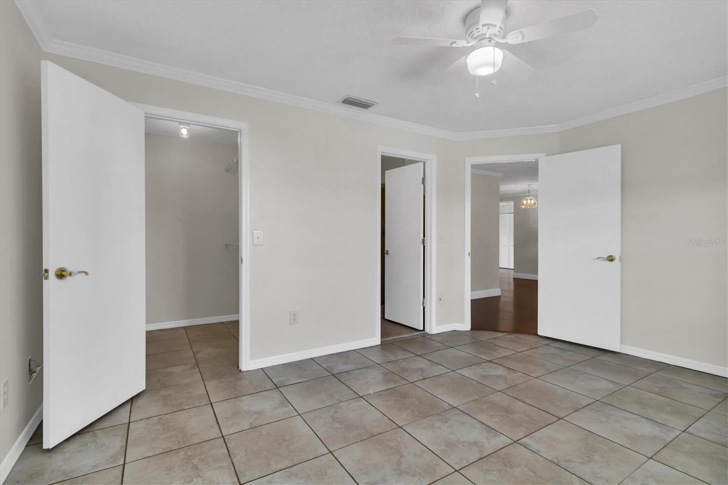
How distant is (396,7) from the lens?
77.6 inches

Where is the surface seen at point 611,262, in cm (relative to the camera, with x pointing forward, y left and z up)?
(356, -245, -20)

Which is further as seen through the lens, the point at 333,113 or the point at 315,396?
the point at 333,113

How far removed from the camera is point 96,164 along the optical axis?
2.15 meters

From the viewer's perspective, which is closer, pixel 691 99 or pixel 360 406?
pixel 360 406

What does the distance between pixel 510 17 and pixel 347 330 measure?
113 inches

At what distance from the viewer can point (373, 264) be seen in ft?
12.5

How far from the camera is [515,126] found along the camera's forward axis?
161 inches

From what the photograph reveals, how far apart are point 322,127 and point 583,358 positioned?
3.32 meters

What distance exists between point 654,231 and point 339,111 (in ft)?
10.3

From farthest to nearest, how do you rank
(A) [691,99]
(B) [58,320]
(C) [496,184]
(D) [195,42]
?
(C) [496,184]
(A) [691,99]
(D) [195,42]
(B) [58,320]

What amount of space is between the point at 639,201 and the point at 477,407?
259 centimetres

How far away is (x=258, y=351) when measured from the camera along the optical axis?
10.2 feet

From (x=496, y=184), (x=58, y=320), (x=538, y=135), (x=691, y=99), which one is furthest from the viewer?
(x=496, y=184)

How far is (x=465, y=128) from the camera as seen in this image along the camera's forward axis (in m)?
4.17

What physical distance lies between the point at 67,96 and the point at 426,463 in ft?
8.96

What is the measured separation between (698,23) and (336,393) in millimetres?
3255

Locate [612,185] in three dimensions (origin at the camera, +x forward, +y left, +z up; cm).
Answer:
(353, -243, 56)

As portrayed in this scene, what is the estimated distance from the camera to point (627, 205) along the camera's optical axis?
350cm

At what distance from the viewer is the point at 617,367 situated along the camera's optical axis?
3.18m

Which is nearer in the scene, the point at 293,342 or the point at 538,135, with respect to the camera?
the point at 293,342

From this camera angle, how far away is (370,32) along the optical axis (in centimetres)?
223

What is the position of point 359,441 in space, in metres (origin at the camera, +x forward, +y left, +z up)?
(2.01, 0.03, -1.11)
